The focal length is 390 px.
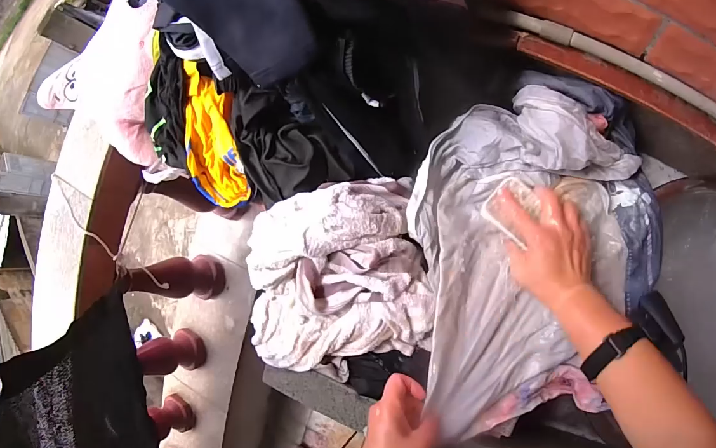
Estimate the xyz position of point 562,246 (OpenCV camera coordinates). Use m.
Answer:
(0.224, 0.021, 0.388)

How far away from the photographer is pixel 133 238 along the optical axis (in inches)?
208.26

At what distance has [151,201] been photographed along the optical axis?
17.291ft

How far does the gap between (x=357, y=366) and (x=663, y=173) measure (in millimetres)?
586

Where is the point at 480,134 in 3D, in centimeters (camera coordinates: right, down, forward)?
(14.3, -11.2, 44.8)

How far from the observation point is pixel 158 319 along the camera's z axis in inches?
201.40

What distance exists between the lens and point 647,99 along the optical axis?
1.243 feet

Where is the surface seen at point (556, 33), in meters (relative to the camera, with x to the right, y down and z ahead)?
(0.229, -0.251, 0.402)

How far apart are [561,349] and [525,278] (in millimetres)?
103

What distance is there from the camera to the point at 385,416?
381 millimetres

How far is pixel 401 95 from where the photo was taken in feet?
1.412

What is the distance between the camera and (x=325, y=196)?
42.5 centimetres

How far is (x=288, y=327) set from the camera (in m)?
0.454

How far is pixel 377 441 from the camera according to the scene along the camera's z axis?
14.56 inches

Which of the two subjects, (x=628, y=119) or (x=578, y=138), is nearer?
(x=578, y=138)

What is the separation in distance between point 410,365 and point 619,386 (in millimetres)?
251

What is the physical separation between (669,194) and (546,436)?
1.388 ft

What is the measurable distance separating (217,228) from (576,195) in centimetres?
94.6

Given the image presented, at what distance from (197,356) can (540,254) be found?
1037 millimetres
